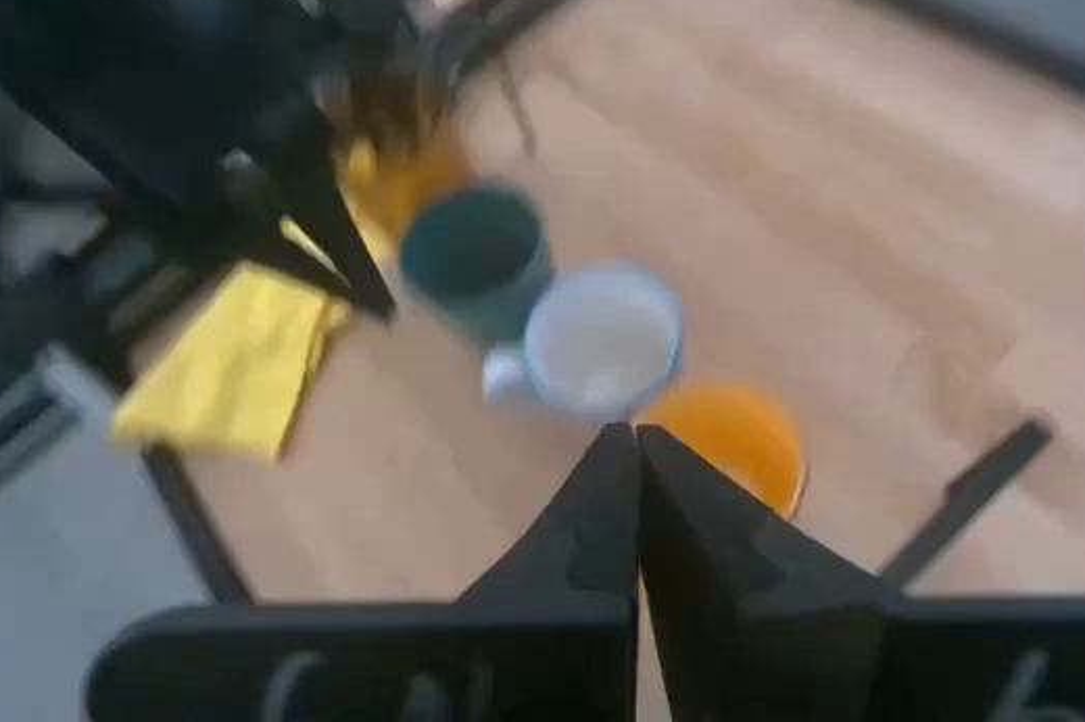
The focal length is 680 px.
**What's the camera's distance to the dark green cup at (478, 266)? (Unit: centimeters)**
43.1

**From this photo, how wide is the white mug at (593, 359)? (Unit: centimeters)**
8.5

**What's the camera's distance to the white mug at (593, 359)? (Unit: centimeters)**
36.1

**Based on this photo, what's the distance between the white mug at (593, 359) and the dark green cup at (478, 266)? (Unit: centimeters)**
11.6

